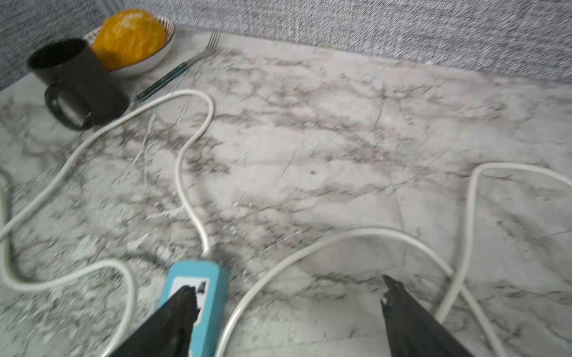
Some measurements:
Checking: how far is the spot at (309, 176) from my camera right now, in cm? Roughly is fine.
30

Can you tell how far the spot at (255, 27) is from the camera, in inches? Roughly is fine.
19

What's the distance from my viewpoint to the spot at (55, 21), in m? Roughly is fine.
0.52

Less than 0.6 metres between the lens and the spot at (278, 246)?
Yes.

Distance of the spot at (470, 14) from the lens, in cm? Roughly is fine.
33

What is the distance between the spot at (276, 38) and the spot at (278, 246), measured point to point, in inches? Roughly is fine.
17

